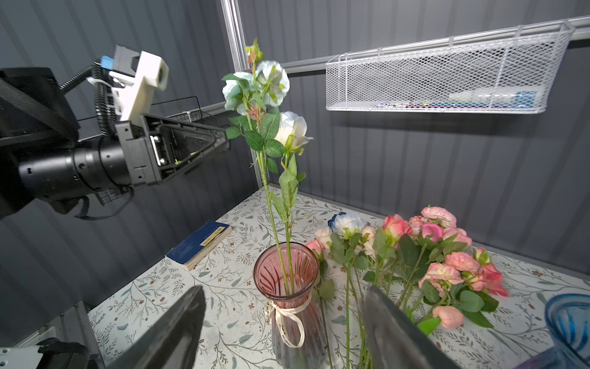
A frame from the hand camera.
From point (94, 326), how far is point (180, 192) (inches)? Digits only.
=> 15
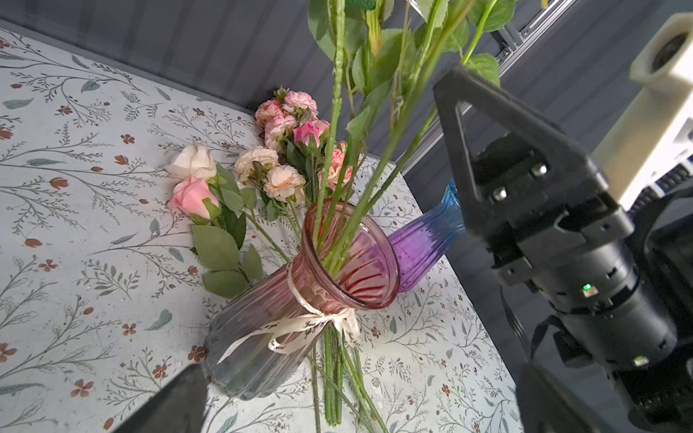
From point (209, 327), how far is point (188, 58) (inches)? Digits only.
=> 18
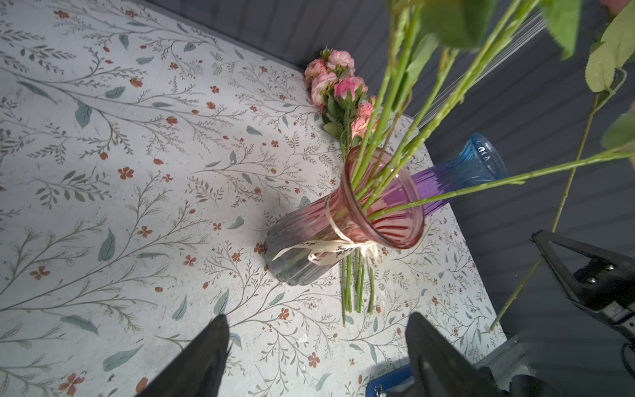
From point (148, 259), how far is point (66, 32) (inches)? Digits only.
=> 13
